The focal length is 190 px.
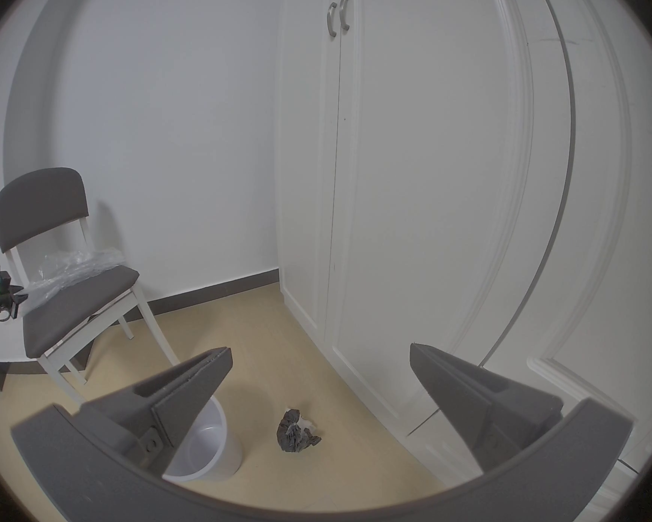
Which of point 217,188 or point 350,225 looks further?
point 217,188

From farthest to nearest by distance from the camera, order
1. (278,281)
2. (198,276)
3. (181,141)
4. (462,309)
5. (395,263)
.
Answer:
(278,281) → (198,276) → (181,141) → (395,263) → (462,309)

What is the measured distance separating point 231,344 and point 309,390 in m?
0.38

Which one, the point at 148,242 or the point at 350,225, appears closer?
the point at 350,225

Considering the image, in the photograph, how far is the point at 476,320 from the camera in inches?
9.06

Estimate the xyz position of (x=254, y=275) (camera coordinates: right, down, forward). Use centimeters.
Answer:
(-40.9, 8.5, 106.6)

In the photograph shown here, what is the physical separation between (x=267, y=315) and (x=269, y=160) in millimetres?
761

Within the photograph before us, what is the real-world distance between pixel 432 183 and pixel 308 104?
40.2cm

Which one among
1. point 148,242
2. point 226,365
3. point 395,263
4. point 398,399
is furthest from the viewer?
point 148,242

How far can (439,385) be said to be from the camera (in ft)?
0.22

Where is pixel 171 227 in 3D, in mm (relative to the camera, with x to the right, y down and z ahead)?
(-696, -145, 711)

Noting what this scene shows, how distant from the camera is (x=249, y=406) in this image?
1.715 ft

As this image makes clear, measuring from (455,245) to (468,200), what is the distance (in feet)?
0.21

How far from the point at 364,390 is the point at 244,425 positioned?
390 millimetres

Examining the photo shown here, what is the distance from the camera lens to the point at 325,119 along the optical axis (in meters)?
0.39

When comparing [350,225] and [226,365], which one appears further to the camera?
[350,225]

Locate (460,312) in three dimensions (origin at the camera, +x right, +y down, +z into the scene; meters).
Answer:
(0.200, 0.079, 0.251)

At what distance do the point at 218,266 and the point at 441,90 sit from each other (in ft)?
3.49

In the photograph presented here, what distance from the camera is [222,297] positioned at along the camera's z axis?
1.00m

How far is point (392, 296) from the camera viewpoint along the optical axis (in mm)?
363

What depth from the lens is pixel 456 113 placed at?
182mm

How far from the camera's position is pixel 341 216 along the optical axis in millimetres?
436

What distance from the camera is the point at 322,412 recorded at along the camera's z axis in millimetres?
533
